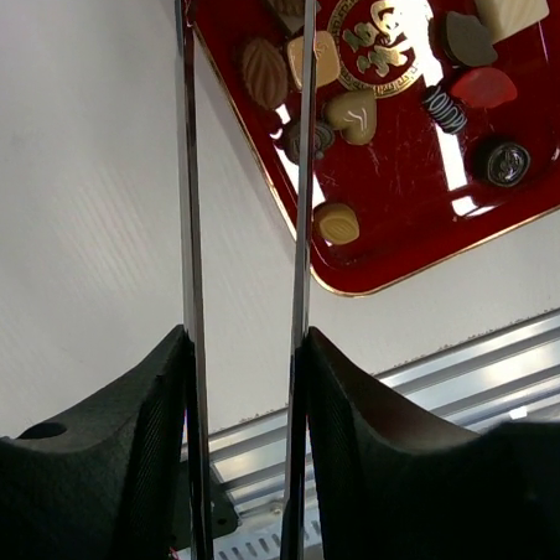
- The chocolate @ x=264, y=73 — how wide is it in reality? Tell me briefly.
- 0.8 in or so.
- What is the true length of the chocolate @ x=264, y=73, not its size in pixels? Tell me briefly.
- 1.2 in, roughly.
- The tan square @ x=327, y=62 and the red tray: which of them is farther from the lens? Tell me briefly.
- The red tray is deeper.
